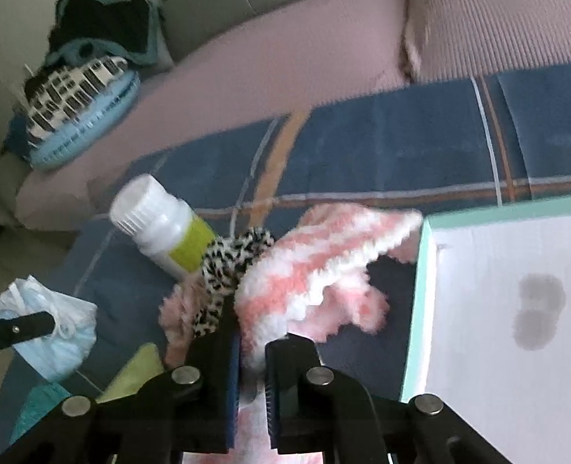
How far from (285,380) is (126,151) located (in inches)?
28.33

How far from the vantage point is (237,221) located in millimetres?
329

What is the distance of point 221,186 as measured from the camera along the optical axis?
380mm

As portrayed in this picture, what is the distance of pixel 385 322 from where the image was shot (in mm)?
204

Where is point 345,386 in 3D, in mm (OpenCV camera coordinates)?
(14, 35, 75)

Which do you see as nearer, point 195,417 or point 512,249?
point 195,417

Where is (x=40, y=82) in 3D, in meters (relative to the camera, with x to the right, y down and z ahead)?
(-0.847, -0.520, 0.936)

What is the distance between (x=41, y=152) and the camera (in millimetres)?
850

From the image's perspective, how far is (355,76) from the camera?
431 millimetres

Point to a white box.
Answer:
(558, 326)

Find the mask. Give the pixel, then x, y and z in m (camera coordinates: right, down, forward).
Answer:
(75,334), at (-0.157, 0.081, 0.227)

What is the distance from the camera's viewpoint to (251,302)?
0.374 ft

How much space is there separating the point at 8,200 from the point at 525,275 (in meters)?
1.713

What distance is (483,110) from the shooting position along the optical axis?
25.9 cm

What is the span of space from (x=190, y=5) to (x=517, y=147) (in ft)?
3.432

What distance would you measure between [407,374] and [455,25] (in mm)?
437

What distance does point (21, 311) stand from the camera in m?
0.210

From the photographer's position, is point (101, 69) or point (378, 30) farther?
point (101, 69)
